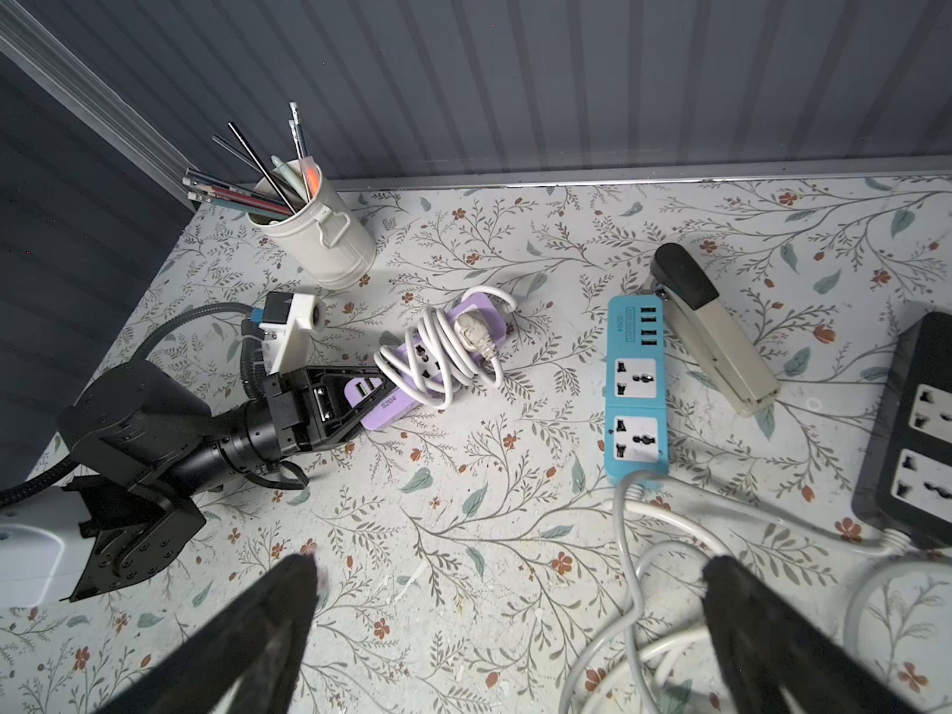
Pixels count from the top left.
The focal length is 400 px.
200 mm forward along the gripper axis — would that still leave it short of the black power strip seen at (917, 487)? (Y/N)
N

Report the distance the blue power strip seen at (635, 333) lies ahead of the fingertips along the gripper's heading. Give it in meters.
Close to 0.266 m.

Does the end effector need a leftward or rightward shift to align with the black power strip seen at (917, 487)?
Right, as far as I can tell.

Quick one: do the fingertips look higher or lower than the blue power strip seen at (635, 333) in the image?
The fingertips are lower in the image.

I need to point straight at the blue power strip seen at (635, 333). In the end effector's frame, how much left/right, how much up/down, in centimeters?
The in-plane displacement from the gripper axis to the blue power strip seen at (635, 333) amounts to 10.7 cm to the right and 6.0 cm down.

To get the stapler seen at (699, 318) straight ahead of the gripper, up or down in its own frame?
In the tool frame, the vertical direction toward the stapler seen at (699, 318) is down.

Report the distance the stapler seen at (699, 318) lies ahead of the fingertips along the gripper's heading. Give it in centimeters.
I'd say 24.7 cm.

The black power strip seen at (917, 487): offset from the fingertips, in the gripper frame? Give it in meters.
It's 0.267 m to the right, 0.106 m down and 0.139 m forward.

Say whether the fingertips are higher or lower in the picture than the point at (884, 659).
In the picture, the fingertips appear higher than the point at (884, 659).

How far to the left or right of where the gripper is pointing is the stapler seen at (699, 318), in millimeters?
It comes to 152 mm to the right.

